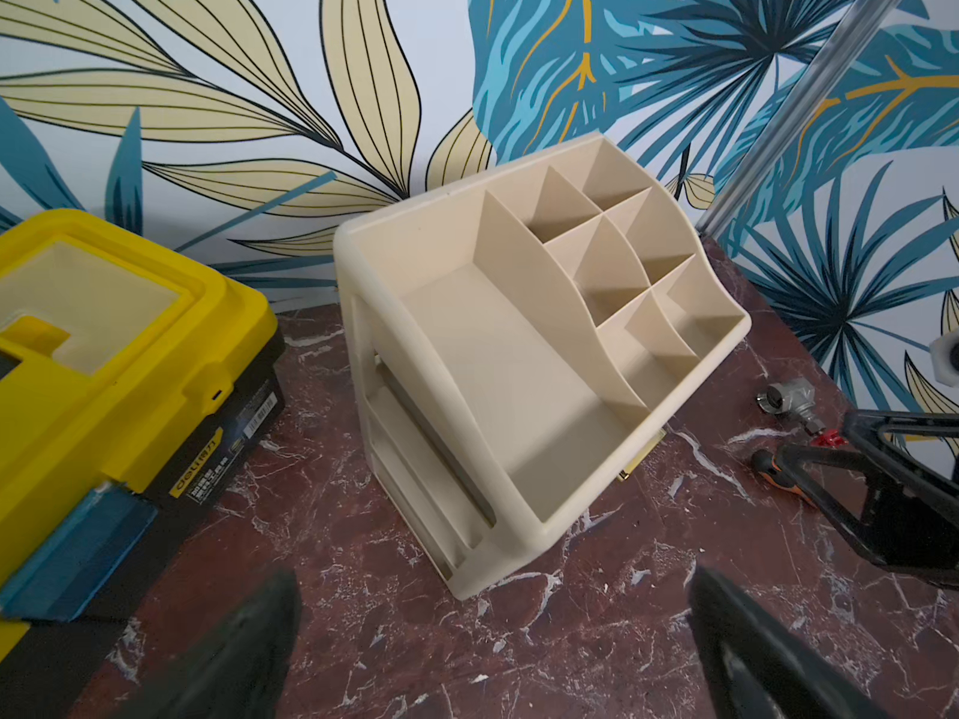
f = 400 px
Distance from the claw tips to the yellow toolbox located at (100, 393) is estimated at 26.2 centimeters.
The end effector reaches the beige organizer located at (539, 313) with its fingertips after moving 2.9 centimeters right, 0.1 centimeters up and 16.5 centimeters forward.
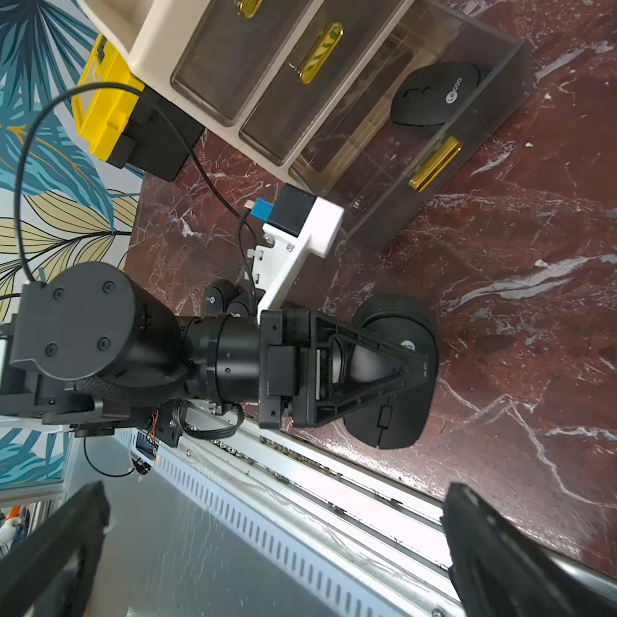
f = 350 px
Distance from the claw tips to the mouse located at (436, 88) is estimated at 36.2 centimeters.
The end effector reaches the drawer located at (244, 29) with its fingertips after moving 2.4 centimeters left, 14.7 centimeters up and 27.5 centimeters forward.
